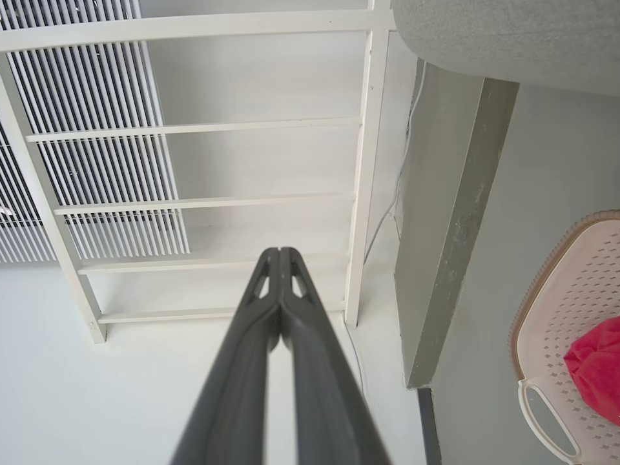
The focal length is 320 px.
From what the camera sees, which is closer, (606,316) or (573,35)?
(573,35)

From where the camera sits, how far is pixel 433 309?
896 mm

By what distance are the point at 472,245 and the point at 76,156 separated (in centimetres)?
101.6

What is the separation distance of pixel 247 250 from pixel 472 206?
694 millimetres

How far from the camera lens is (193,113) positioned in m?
0.93

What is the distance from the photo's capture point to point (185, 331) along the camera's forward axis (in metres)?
1.03

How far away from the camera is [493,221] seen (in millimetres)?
734

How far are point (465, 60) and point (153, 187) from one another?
2.526 feet

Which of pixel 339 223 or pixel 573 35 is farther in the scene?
pixel 339 223

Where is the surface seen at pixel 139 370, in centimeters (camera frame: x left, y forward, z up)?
(55.6, 97.5, -45.6)

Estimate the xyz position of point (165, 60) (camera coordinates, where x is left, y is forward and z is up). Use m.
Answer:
(0.411, 0.851, 0.493)

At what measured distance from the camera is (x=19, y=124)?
2.171 ft

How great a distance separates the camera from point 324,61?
913 millimetres

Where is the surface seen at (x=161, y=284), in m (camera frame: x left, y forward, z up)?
(0.510, 1.038, -0.181)

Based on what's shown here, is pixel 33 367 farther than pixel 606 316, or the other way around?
pixel 33 367

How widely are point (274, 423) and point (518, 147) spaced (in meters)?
0.94

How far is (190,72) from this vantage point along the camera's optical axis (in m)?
0.88

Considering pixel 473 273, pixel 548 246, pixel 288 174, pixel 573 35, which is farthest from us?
pixel 288 174

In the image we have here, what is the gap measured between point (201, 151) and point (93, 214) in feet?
1.24

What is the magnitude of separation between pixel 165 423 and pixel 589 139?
1.22 m

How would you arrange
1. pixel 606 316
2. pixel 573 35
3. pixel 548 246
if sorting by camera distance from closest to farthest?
pixel 573 35
pixel 606 316
pixel 548 246

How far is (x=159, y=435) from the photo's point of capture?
922mm

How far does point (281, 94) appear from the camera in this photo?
0.94 m
